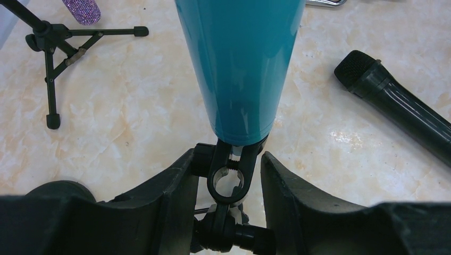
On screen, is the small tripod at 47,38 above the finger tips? Yes.
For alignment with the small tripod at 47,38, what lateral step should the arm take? Something like 23.2 cm left.
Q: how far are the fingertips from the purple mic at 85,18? The gap is 32.2 cm.
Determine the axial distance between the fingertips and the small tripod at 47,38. Approximately 19.2 cm.
